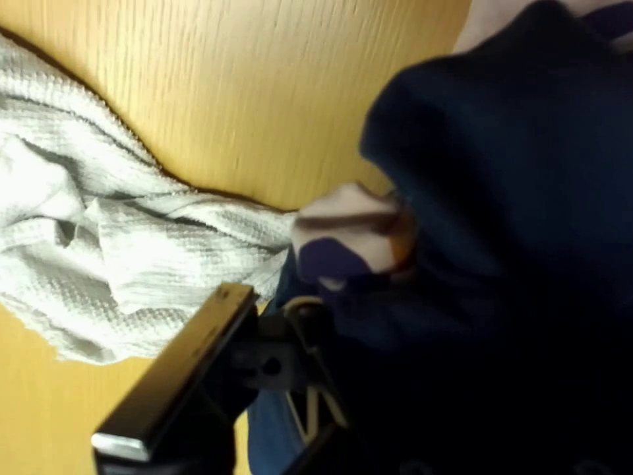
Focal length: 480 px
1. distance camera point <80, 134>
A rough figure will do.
Approximately 31 centimetres.
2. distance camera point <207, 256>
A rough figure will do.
Approximately 33 centimetres.
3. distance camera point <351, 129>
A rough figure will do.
Approximately 30 centimetres.
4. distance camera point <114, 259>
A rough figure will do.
Approximately 34 centimetres.
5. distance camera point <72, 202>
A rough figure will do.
Approximately 33 centimetres.
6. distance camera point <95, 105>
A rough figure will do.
Approximately 31 centimetres.
